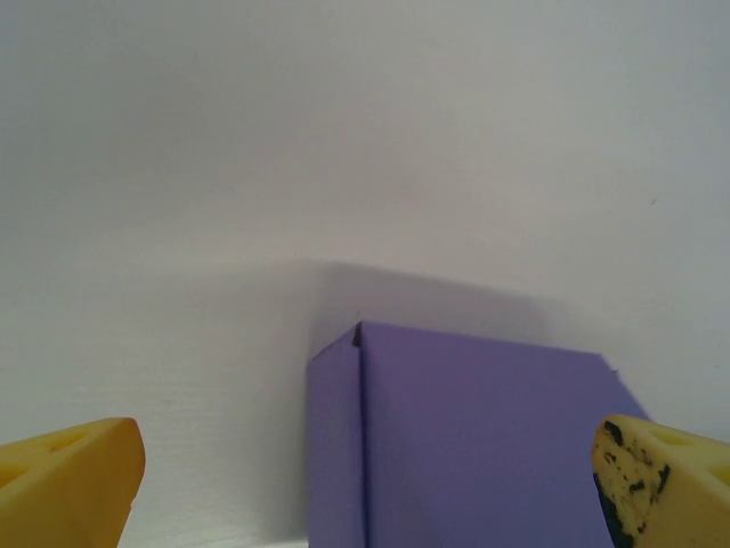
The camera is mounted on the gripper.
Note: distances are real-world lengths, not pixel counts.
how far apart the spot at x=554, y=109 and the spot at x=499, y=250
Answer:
101 millimetres
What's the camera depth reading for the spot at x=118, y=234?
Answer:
164 millimetres
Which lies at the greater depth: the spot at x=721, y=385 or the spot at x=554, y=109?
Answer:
the spot at x=721, y=385
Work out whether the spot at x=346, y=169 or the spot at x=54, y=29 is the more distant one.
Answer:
the spot at x=346, y=169
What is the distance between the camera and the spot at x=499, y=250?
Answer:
247 millimetres
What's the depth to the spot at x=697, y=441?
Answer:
77 millimetres
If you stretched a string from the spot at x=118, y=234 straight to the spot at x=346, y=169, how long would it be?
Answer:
99 millimetres
